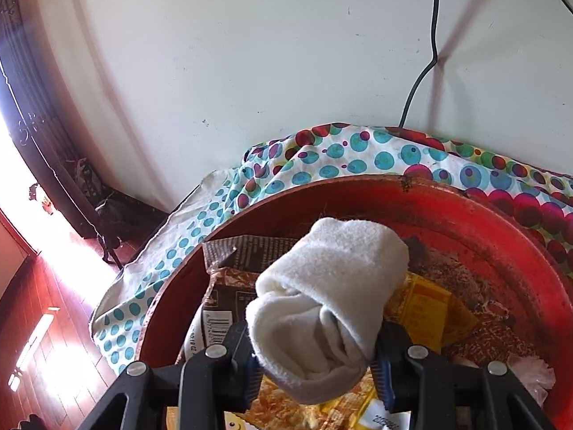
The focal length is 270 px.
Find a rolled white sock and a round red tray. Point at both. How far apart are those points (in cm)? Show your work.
Rolled white sock: at (328, 298), depth: about 8.5 cm
Round red tray: at (490, 213), depth: about 19.1 cm
Offset across the image: about 14.3 cm
Depth offset = 19.1 - 8.5 = 10.6 cm
Total distance = sqrt(offset across the image^2 + depth offset^2) = sqrt(14.3^2 + 10.6^2) = 17.8 cm
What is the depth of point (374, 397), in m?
0.111
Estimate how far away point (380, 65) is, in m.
0.303
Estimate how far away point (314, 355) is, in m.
0.084
